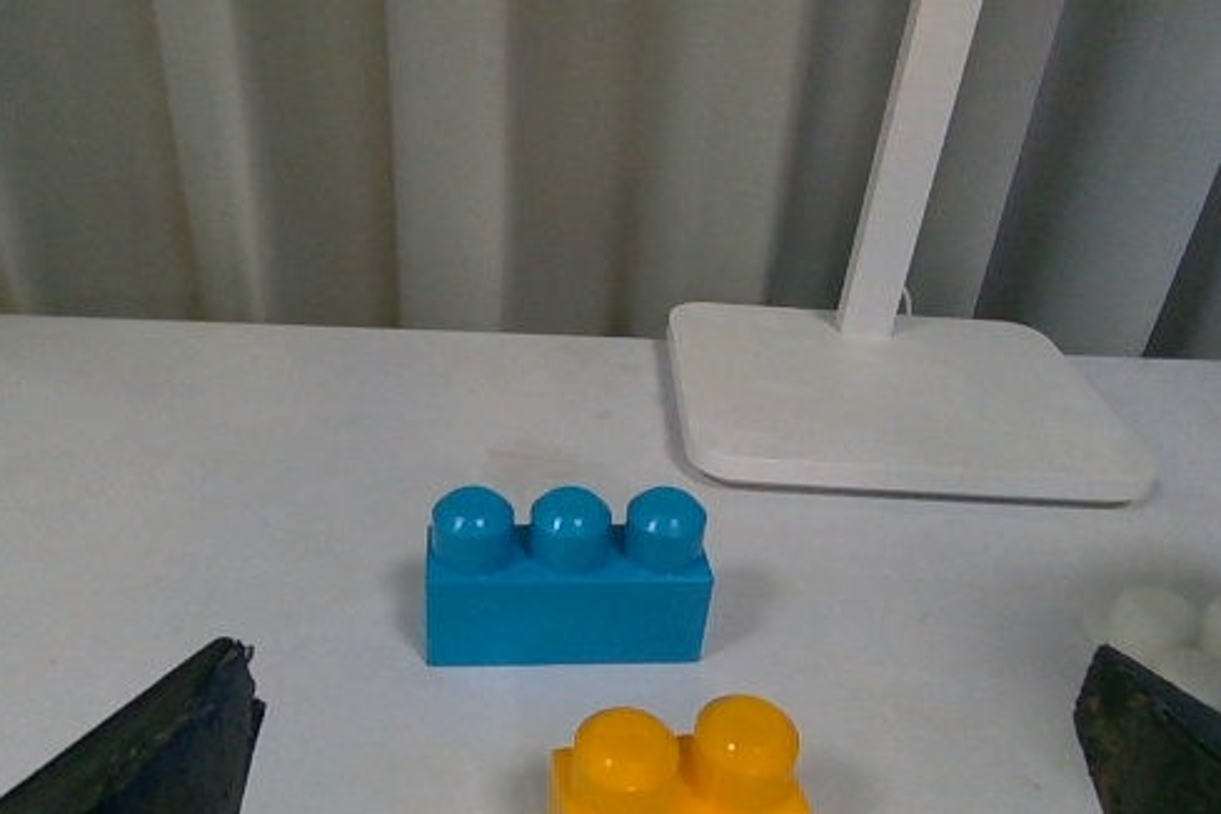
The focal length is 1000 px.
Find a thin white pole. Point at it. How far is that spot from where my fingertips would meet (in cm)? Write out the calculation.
Where the fingertips would meet: pixel (664, 674), depth: about 10.2 cm
Thin white pole: pixel (920, 91), depth: about 47.3 cm
Forward = object depth - fingertip depth = 47.3 - 10.2 = 37.1 cm
Right of the fingertips: about 16.0 cm
Down from the fingertips: about -21.1 cm
Total distance = sqrt(forward^2 + right^2 + down^2) = sqrt(37.1^2 + 16.0^2 + (-21.1)^2) = 45.6 cm
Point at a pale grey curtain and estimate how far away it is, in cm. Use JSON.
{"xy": [393, 91], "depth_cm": 57.0}
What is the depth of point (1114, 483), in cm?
44.6
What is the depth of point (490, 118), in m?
0.560
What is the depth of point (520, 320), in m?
0.643
